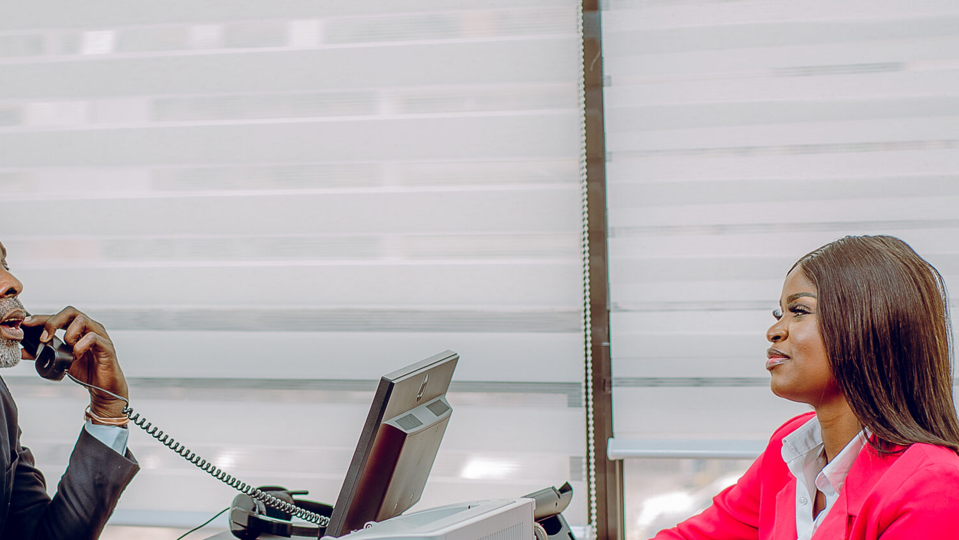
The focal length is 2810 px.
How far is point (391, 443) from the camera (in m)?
3.966
